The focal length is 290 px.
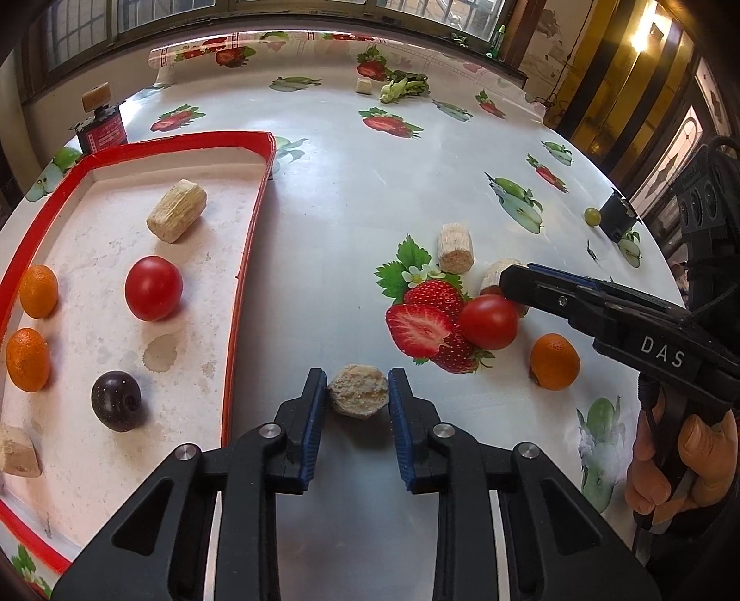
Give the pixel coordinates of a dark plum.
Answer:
(116, 400)

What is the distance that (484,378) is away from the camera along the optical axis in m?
0.145

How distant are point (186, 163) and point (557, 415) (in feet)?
1.104

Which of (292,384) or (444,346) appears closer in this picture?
(292,384)

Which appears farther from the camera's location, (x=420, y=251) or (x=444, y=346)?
(x=420, y=251)

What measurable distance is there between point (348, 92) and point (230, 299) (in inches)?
14.94

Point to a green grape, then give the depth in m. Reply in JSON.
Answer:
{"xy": [592, 215], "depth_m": 0.276}

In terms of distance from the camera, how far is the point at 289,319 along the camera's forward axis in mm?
143

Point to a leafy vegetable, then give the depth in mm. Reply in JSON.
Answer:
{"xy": [403, 87], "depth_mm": 341}

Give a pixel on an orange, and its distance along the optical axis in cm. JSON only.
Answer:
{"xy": [554, 362], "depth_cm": 13.1}

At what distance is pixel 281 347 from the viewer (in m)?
0.135

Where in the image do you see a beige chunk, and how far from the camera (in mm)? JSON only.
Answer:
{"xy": [358, 391], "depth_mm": 113}

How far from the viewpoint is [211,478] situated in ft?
0.204

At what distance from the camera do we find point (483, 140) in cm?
33.5

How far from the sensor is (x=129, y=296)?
4.22 inches

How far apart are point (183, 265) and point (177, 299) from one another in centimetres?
3.3

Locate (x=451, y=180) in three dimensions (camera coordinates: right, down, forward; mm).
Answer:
(92, -118, 244)

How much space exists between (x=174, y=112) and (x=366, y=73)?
34.6 cm

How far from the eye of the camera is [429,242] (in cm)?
19.1

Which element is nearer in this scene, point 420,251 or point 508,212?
point 420,251

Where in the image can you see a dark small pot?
(618, 215)

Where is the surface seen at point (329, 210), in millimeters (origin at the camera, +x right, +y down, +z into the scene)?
(-18, -65, 190)

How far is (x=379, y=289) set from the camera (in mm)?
163
